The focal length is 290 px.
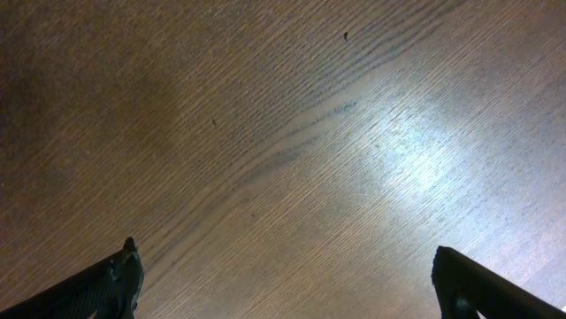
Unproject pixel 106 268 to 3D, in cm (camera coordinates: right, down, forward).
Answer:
(-4.7, 3.0, 7.7)

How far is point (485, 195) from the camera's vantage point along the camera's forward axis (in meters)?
0.247

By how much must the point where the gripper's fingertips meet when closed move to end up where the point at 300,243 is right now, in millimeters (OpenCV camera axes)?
(15, 28, 120)

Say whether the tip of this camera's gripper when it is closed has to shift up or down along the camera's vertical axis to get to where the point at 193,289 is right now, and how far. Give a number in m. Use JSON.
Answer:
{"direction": "down", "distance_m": 0.059}

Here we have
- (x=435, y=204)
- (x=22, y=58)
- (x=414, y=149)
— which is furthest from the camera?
(x=435, y=204)

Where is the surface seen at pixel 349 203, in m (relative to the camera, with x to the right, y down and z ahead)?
(0.052, 0.033, 0.214)

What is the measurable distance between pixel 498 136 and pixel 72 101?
0.296 m

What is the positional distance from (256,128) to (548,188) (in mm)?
280

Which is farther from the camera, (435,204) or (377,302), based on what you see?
(377,302)

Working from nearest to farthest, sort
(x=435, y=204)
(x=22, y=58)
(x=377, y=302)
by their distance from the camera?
(x=22, y=58), (x=435, y=204), (x=377, y=302)

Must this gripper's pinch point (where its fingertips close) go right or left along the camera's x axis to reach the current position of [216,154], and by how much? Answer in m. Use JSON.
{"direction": "left", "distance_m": 0.040}

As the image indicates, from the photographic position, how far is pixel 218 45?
159 millimetres

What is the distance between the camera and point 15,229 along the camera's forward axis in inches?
6.46

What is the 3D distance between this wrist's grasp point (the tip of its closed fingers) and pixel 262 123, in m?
0.102

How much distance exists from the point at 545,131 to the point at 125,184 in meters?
0.325

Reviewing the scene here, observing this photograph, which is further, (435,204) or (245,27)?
(435,204)

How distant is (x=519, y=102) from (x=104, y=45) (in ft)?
0.947

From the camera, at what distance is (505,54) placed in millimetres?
206

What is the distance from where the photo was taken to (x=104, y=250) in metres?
0.181

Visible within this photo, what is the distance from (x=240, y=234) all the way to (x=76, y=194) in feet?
0.337

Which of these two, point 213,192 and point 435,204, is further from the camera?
point 435,204

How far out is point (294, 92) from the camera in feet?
0.584

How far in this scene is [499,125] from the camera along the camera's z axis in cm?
22.5

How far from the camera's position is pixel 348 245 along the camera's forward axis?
0.743 ft

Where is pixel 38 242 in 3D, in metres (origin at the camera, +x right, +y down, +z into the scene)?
(-0.144, 0.050, 0.169)

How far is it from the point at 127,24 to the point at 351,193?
0.174 m

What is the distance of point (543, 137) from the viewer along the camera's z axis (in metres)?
0.241
